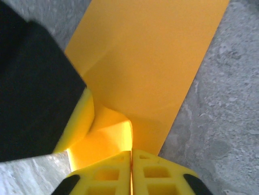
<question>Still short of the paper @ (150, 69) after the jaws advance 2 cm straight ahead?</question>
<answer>yes</answer>
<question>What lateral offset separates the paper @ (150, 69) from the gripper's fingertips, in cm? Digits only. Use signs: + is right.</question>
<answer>+1.3</answer>
